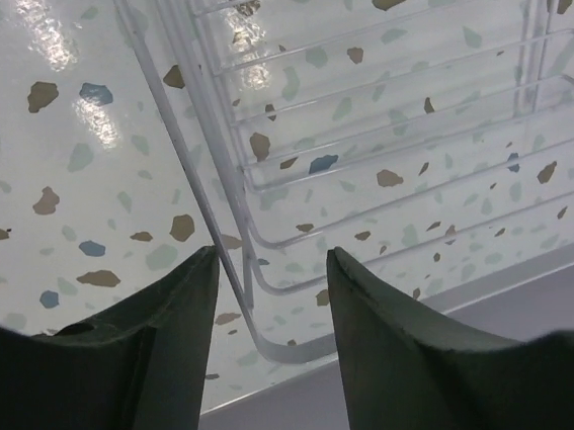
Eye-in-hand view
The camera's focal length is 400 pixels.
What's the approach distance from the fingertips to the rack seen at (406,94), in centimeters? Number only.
13.0
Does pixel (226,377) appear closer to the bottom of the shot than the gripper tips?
yes
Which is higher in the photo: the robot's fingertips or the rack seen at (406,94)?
the rack seen at (406,94)
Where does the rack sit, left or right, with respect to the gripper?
right
